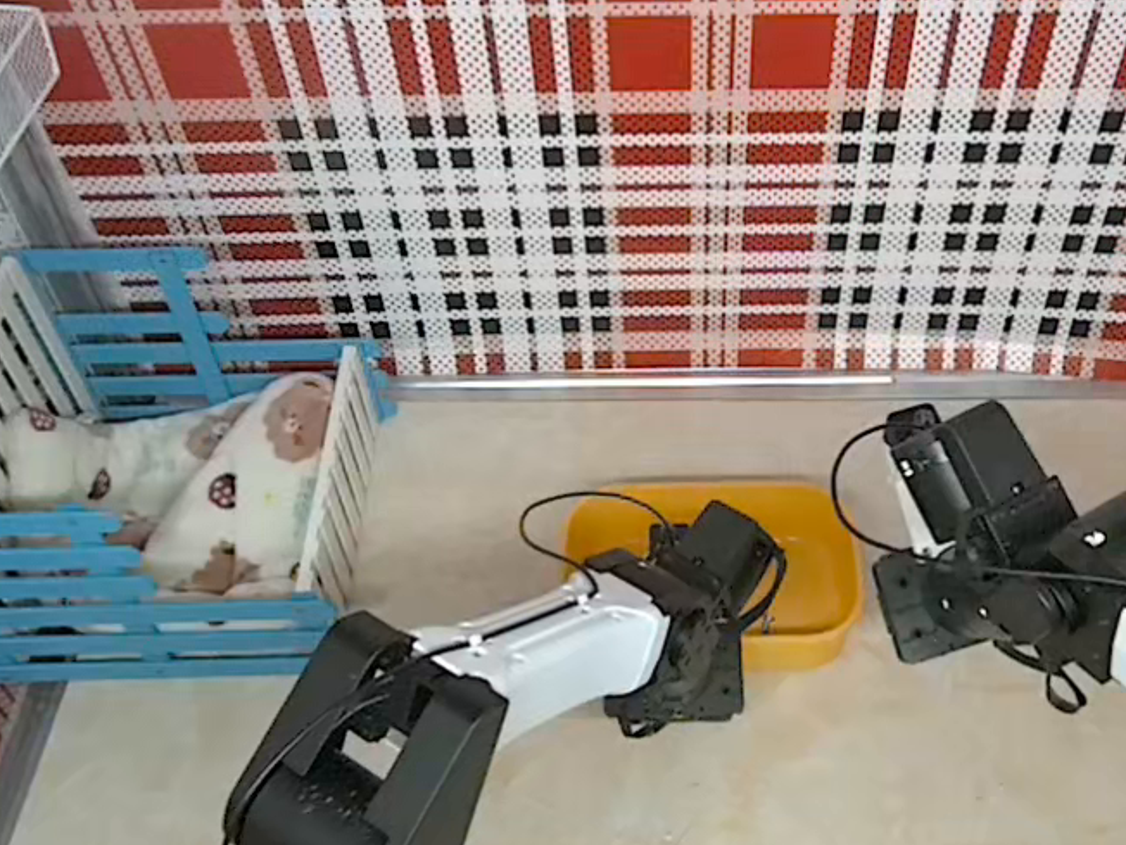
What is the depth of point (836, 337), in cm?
127.6
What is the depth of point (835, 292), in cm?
123.2
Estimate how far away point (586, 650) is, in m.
0.68
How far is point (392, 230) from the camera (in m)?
1.16
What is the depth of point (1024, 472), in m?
0.65
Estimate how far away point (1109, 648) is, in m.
0.58
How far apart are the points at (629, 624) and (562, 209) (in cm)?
54.9
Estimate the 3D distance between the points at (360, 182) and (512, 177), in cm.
13.6
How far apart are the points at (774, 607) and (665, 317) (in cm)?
46.4
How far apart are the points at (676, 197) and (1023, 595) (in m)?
0.65
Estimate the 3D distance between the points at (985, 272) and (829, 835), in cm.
56.7
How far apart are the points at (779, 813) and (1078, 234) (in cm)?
60.2
